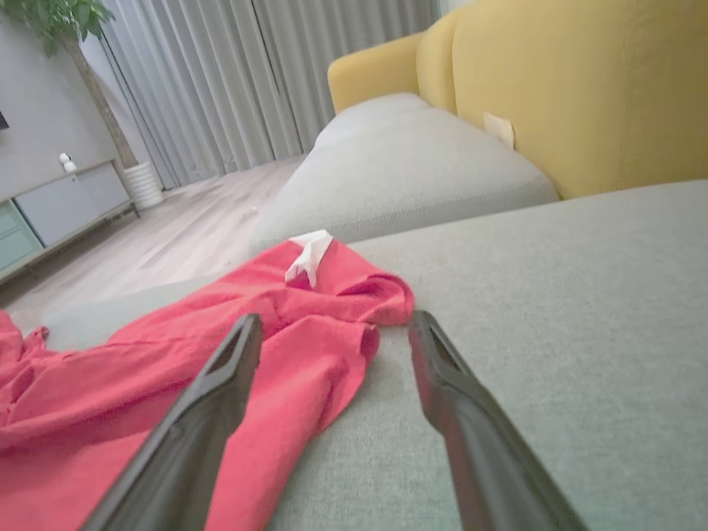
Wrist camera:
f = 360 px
**is the spot at (253,84) behind the spot at (321,419) depth-wise
a) Yes
b) No**
a

**Using depth, how far is the spot at (253,84) from the spot at (224,133)?
a) 135 millimetres
b) 1110 millimetres
c) 273 millimetres
d) 550 millimetres**
d

**Estimate how far the spot at (394,402) lies from the spot at (325,280) in the physical scene.
a) 132 millimetres
b) 66 millimetres**
a

